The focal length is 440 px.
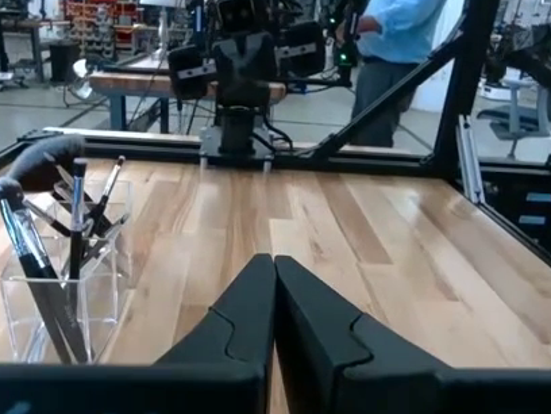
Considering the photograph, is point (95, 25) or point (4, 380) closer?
point (4, 380)

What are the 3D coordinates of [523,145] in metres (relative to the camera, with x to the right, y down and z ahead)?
(1.688, -0.421, 3.120)

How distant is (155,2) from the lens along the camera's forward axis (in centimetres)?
226.7

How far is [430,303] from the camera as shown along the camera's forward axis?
0.426 meters

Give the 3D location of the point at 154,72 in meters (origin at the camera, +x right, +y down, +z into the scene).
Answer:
(-0.507, -0.563, 1.790)

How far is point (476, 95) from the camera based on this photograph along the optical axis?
29.35 inches

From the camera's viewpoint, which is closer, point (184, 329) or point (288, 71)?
point (184, 329)

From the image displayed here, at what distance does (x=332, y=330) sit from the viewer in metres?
0.070

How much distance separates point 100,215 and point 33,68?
16.563ft

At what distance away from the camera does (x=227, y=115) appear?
720 mm

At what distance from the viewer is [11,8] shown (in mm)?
4205

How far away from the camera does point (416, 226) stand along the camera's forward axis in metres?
0.587

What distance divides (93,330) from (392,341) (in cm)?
32.6

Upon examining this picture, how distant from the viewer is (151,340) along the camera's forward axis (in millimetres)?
337

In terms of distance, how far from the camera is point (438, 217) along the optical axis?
0.623 m

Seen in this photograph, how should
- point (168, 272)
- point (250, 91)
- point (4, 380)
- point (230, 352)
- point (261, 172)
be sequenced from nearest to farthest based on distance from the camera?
point (4, 380) < point (230, 352) < point (168, 272) < point (250, 91) < point (261, 172)

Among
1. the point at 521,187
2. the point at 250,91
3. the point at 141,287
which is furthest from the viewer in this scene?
the point at 521,187

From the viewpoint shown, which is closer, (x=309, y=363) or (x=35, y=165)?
(x=309, y=363)

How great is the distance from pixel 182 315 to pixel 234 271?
88 millimetres

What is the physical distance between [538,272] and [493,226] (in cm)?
11.9

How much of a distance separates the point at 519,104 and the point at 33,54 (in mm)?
4524

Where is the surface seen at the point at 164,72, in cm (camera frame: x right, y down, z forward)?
(-46.6, -56.1, 178.9)

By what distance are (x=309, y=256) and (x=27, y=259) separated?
288 millimetres
